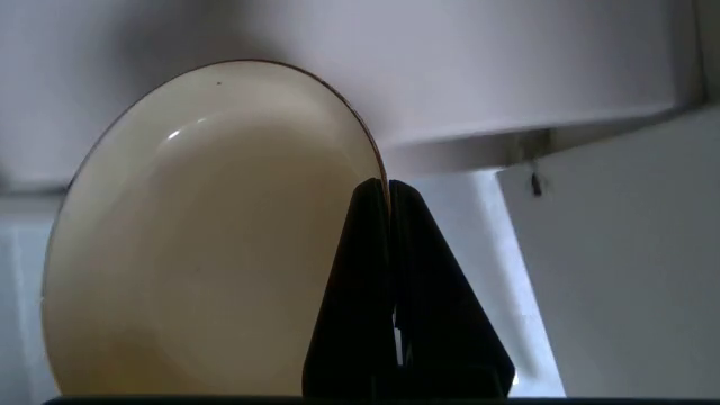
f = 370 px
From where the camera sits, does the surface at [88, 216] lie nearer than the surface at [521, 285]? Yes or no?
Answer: Yes.
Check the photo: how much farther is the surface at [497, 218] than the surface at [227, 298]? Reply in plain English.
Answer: Approximately 46.8 centimeters.
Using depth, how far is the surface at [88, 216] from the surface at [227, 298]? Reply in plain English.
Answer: Around 6.9 centimeters.
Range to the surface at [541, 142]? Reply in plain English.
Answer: The camera is 38.4 centimeters from the surface at [541, 142].
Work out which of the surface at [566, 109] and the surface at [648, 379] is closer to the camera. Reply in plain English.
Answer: It looks like the surface at [566, 109] is nearer.
